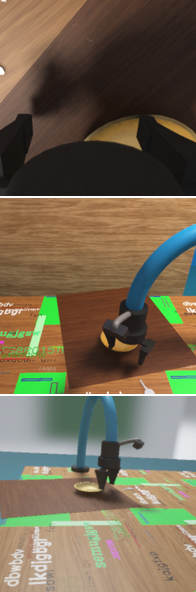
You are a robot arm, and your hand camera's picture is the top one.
What's the 3D distance the point at (86, 85) to the point at (110, 134)?
Answer: About 4.9 centimeters
How far off is the point at (190, 5) from whoever took this picture?
Answer: About 17.4 centimeters
Estimate depth: the point at (86, 85).
Answer: About 18.7 centimeters
Which has the larger distance to the camera, the point at (24, 39) or the point at (110, 134)?
Answer: The point at (110, 134)
For this image, determine the depth of the point at (123, 96).
Answer: About 19.6 centimeters
